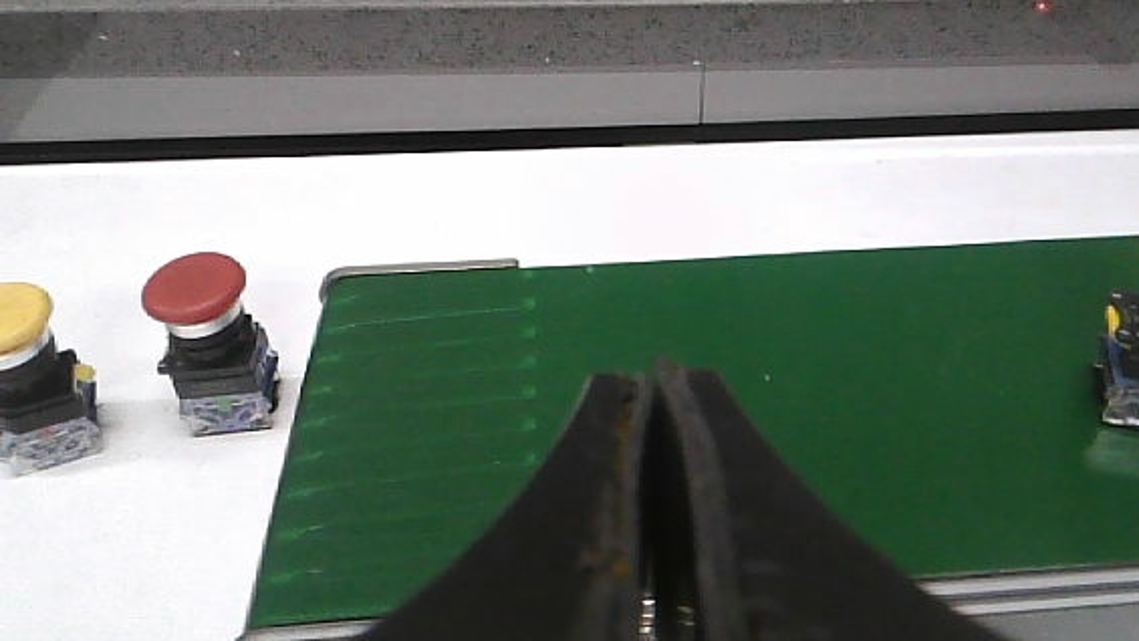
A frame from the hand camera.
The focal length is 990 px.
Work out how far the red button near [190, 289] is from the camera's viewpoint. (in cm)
about 38.9 centimetres

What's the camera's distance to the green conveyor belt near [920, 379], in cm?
about 35.9 centimetres

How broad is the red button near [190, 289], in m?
about 0.037 metres

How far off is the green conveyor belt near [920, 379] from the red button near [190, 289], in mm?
about 280 millimetres

